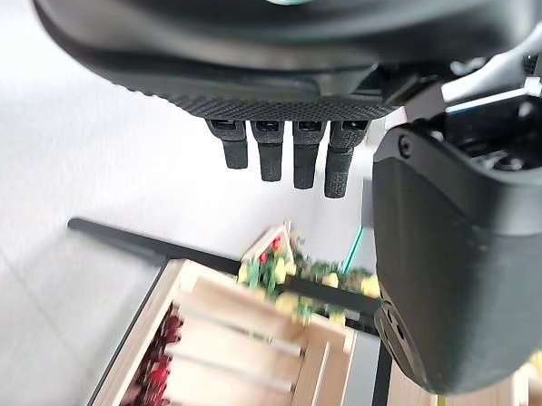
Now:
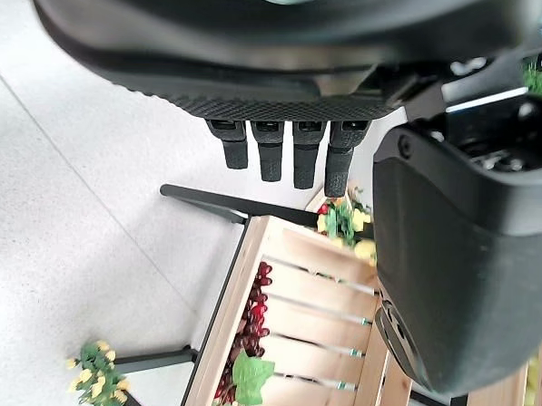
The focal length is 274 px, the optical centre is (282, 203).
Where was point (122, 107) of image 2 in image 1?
[38, 127]
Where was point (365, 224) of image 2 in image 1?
[287, 276]
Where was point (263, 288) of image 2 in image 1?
[168, 346]
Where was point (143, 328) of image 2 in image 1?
[16, 394]
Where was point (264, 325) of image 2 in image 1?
[165, 394]
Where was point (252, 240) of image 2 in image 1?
[162, 288]
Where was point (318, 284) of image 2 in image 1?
[236, 341]
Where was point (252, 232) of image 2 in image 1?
[165, 279]
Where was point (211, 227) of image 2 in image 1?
[127, 271]
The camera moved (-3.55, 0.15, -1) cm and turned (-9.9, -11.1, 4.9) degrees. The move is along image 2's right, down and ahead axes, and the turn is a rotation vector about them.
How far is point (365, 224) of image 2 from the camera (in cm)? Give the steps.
In image 1: (287, 276)
Lens distortion: small
With the camera's turn undone = (287, 276) rotated by (9.9, 11.1, -4.9) degrees = (344, 225)
Shift in x = 344 − 365 = -21 px
Pixels from centre = 344 − 282 = 62 px
Depth = (focal length × move right − pixels from centre × move ahead) / shift = (274 × (-3.55) − 62 × (-1)) / (-21) = (-972.7 − (-62)) / (-21) = -910.7 / (-21) = 43.4 cm
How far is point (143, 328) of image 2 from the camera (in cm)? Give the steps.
In image 1: (16, 394)
Lens distortion: too large to triangulate
Estimated depth ≈ 72.0 cm
